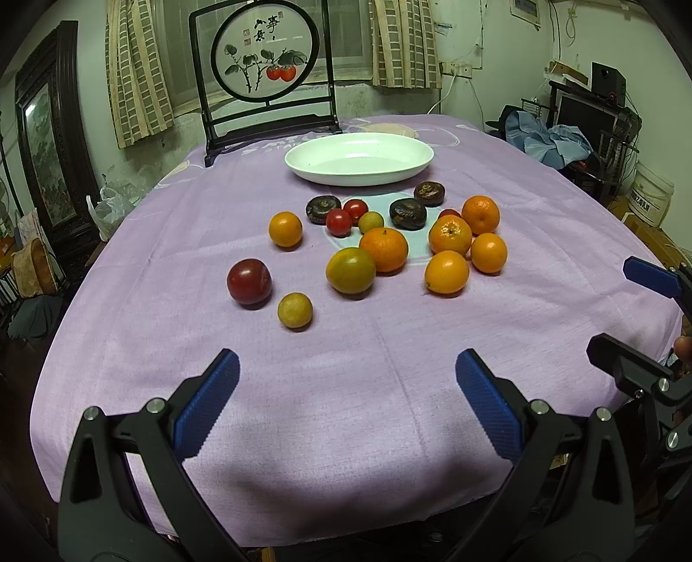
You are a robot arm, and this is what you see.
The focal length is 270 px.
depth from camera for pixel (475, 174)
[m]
About 0.394 metres.
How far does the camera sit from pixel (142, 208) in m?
Estimated at 0.380 metres.
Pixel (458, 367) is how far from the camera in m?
It's roughly 0.106 metres from the lens.
